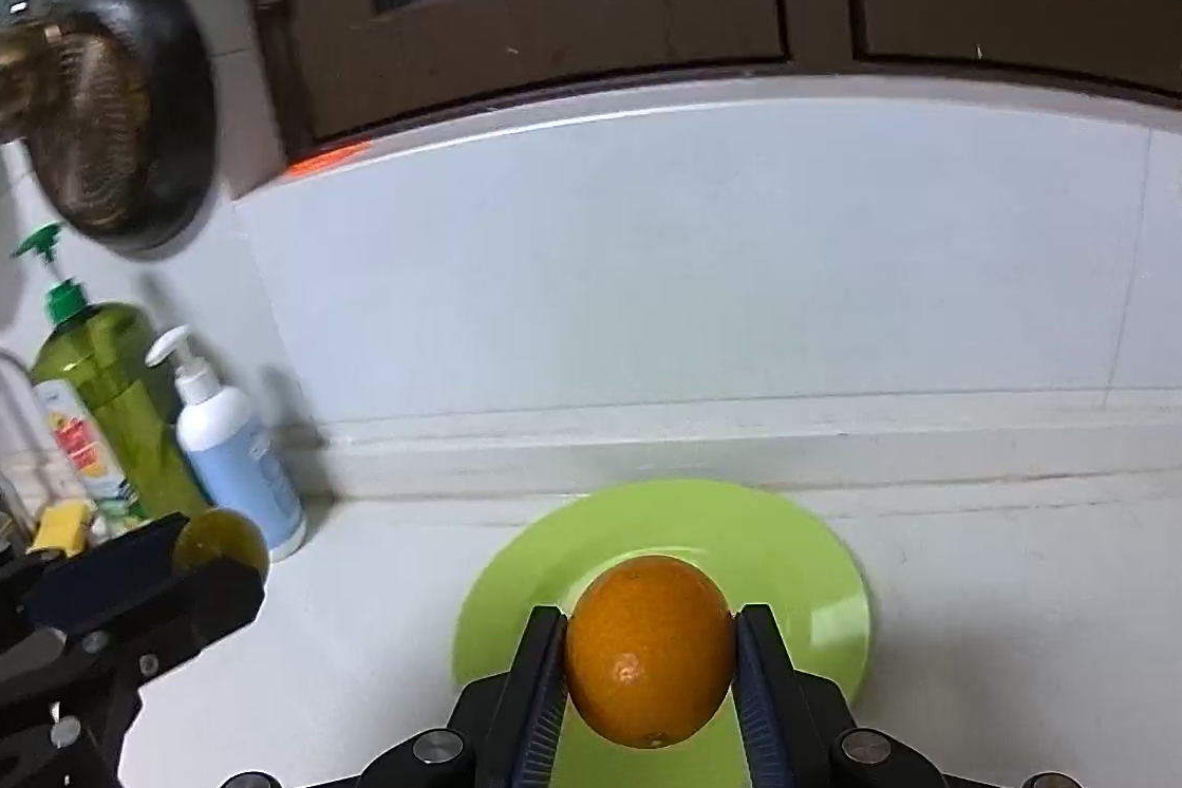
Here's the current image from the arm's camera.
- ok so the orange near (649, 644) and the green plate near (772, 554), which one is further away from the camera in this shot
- The green plate is further away.
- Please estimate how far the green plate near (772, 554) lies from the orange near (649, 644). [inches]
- Looks like 10.9 in.
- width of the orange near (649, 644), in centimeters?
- About 2.9 cm across.
